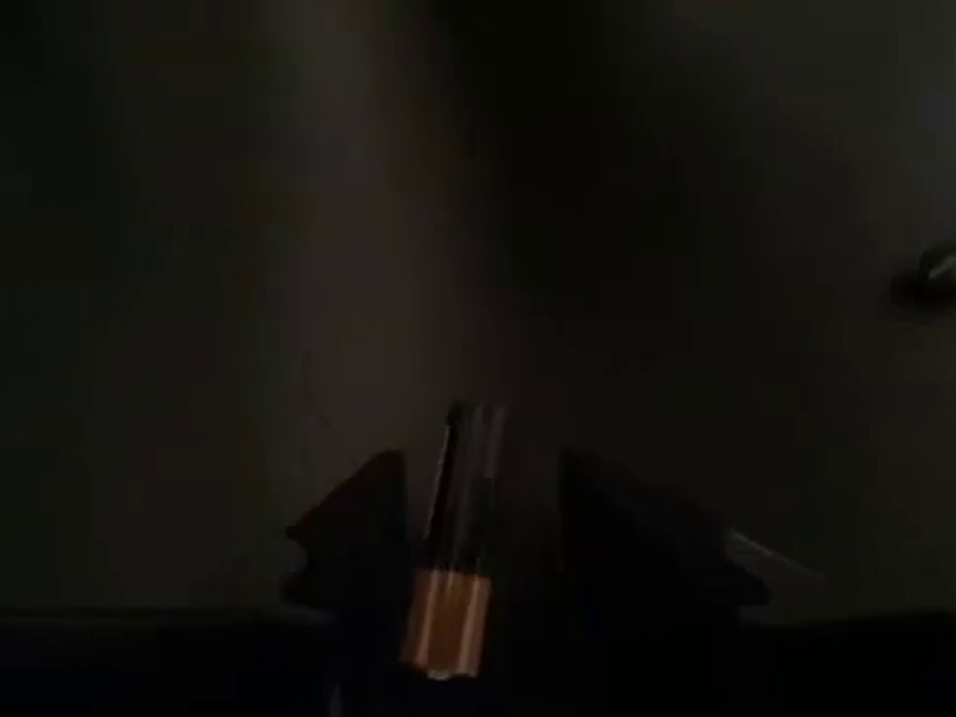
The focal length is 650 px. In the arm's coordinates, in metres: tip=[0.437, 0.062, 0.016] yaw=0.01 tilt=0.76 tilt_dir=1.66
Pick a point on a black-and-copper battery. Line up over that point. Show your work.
Black-and-copper battery: at (455, 578)
Where the gripper would land: (480, 481)
Offset right in the picture ~ -0.005 m
Offset up in the picture ~ -0.017 m
Picture right, in the arm's axes = (cos(yaw), sin(yaw)) = (cos(0.01), sin(0.01)) = (1.000, 0.010)
Picture up, in the arm's axes = (-sin(yaw), cos(yaw)) = (-0.010, 1.000)
Move = offset right * picture right + offset up * picture up = -0.005 * (1.000, 0.010) + (-0.017) * (-0.010, 1.000) = (-0.005, -0.017) m
Goal = tip + move = (0.437, 0.062) + (-0.005, -0.017) = (0.432, 0.045) m
Distance to move = sqrt((-0.005)**2 + (-0.017)**2) = 0.018 m
Already lined up (within 0.02 m)? 0.018 < 0.02, so yes
